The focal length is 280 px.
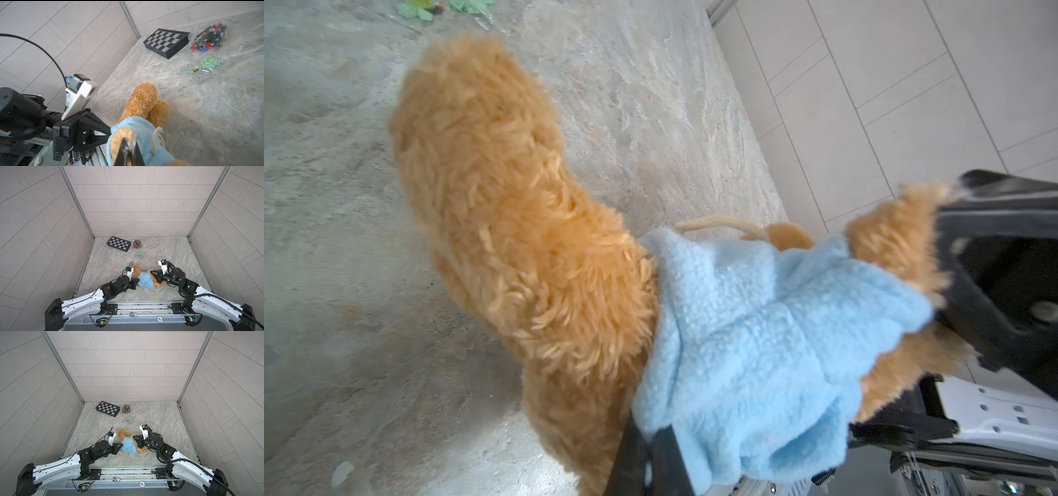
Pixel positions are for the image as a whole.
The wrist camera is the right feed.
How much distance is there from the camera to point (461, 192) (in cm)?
7.3

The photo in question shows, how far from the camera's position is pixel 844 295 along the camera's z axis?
82mm

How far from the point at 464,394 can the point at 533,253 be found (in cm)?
15.3

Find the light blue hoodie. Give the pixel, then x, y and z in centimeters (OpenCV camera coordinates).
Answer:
(750,344), at (3.0, 2.2, 8.1)

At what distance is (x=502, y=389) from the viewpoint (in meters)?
0.189

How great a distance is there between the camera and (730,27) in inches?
27.27

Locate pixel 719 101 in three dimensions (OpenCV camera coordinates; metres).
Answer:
(0.144, -0.305, 0.556)

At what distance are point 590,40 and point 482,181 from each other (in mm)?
377

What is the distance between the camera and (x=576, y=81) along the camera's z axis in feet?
1.048

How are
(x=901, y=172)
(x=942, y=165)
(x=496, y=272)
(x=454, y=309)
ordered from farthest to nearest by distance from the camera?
(x=901, y=172), (x=942, y=165), (x=454, y=309), (x=496, y=272)

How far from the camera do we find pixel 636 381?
0.272 feet

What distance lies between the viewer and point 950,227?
0.092 m

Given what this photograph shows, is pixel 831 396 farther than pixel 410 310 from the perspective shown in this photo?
No

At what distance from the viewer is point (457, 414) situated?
171 mm

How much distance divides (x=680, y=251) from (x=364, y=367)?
18.6 cm

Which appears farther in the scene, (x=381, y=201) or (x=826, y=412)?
(x=381, y=201)

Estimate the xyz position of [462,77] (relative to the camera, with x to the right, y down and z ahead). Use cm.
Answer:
(-5.0, -4.7, 7.5)

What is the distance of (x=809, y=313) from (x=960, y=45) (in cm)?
69.2
